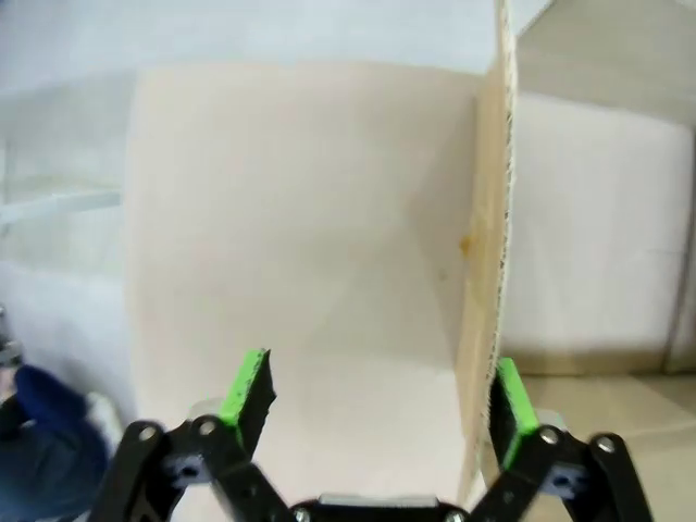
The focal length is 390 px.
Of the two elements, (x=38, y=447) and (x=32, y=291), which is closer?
(x=38, y=447)

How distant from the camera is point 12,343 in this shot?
5.417ft

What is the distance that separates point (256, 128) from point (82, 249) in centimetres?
153.6

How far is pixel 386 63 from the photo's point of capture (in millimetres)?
297

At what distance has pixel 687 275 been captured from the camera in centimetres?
27.7

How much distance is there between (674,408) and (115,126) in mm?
1705

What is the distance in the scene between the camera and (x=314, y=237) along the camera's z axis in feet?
1.100

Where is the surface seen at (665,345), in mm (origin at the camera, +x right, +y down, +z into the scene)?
(311, 77, 293)

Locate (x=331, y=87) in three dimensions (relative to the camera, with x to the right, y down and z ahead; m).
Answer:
(-0.015, -0.150, 0.308)

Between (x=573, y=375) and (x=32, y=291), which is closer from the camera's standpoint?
(x=573, y=375)

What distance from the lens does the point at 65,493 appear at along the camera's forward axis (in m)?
1.031

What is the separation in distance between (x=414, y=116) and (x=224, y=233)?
196 mm

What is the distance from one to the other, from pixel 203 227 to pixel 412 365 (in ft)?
0.754

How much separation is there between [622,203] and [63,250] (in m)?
1.927

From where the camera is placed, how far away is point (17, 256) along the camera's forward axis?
1.555 meters

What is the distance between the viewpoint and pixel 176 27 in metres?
1.154

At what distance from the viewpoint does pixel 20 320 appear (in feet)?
5.308

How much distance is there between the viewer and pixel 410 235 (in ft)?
1.057

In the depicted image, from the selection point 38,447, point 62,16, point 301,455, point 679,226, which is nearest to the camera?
point 679,226

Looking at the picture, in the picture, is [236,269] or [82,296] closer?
[236,269]

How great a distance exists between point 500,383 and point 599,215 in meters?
0.246

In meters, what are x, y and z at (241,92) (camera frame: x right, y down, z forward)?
(-0.095, -0.155, 0.320)

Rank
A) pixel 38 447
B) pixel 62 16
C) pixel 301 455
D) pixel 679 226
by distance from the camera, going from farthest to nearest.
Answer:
pixel 62 16 → pixel 38 447 → pixel 301 455 → pixel 679 226
